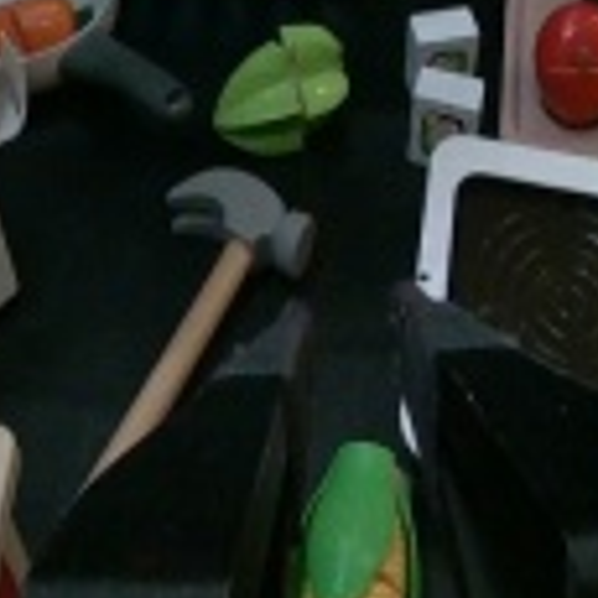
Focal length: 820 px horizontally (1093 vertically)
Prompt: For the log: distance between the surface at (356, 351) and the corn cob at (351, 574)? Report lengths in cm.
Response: About 11.9 centimetres apart.

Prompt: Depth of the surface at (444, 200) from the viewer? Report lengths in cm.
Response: It's 42.5 centimetres away.

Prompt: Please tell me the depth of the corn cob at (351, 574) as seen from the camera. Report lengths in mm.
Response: Roughly 307 millimetres from the viewpoint.

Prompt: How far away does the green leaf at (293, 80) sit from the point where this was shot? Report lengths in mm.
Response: Approximately 465 millimetres.

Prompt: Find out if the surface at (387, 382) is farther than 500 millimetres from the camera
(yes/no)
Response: no

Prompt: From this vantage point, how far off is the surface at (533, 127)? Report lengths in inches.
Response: I'd say 19.0 inches.

